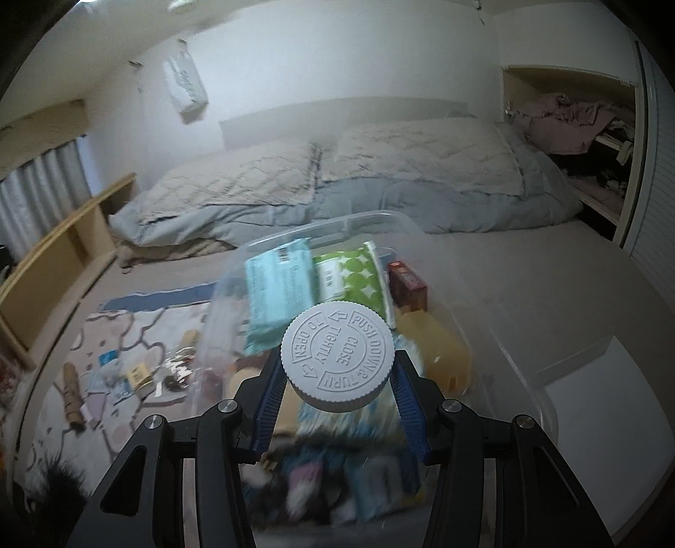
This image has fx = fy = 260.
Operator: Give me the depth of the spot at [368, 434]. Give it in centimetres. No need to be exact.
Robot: 14 centimeters
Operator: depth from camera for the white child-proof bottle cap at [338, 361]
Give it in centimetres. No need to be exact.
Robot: 10 centimeters
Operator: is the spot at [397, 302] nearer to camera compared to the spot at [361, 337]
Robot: no
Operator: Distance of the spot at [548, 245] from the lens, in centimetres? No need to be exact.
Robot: 57 centimeters
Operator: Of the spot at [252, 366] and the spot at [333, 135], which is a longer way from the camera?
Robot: the spot at [333, 135]
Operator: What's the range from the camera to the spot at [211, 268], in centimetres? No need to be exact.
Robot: 70 centimeters
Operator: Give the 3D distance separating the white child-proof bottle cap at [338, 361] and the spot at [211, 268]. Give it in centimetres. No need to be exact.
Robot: 71 centimeters
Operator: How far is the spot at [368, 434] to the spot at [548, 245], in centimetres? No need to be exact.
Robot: 76 centimeters
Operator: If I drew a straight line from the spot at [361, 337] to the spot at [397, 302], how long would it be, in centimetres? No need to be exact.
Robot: 23 centimeters
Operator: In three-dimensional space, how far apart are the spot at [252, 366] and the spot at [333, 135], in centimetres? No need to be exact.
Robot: 108 centimeters
